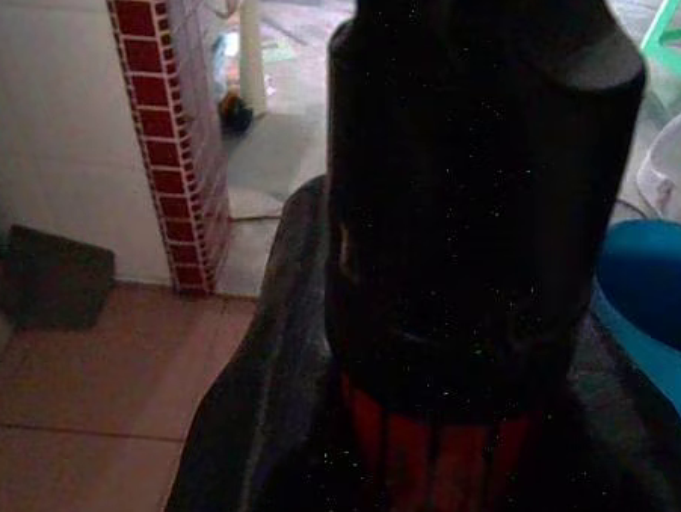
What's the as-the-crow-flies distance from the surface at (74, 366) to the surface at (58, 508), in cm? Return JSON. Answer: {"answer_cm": 22.1}
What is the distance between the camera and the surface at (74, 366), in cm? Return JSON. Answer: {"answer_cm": 98.9}
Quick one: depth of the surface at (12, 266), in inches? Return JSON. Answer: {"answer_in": 40.7}
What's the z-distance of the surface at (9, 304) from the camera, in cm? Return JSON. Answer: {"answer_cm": 101.7}
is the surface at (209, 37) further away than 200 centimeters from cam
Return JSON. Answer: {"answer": false}
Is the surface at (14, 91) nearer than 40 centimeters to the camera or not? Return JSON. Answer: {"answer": false}
